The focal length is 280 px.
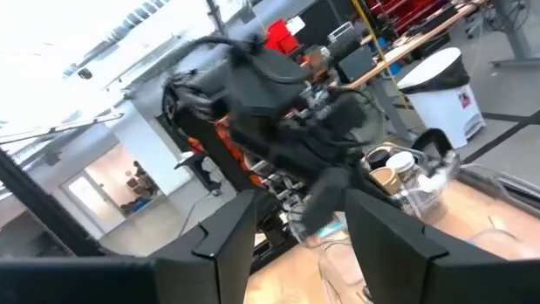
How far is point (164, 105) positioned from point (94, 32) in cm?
389.8

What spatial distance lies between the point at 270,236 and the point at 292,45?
1.830 m

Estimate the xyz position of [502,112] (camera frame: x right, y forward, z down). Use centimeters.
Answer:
(171.6, 204.3, -29.3)

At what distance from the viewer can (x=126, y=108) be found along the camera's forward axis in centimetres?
474.1

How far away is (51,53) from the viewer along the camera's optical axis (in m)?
3.359

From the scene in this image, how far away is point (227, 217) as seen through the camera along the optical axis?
7.8cm

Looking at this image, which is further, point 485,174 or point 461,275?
point 485,174

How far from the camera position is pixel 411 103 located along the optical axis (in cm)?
206.9

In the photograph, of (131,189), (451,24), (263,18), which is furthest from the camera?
(131,189)

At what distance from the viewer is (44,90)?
12.135 feet

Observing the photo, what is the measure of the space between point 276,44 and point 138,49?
2.843 m

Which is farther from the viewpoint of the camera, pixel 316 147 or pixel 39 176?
pixel 39 176

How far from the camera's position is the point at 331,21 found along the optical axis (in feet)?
15.016

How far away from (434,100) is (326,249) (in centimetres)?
175.8

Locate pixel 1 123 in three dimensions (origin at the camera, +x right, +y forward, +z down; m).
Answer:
(-3.422, 3.588, -0.362)

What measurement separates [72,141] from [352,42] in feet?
15.651

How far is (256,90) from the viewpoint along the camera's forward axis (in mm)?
241

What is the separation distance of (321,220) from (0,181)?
2.228 ft

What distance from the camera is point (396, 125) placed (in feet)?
8.433

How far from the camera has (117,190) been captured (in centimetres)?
496.1

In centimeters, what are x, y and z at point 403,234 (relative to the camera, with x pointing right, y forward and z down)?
(3.2, 6.8, 2.0)

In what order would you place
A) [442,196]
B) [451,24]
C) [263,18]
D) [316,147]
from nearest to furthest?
[316,147] < [442,196] < [451,24] < [263,18]

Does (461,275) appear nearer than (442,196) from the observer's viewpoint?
Yes
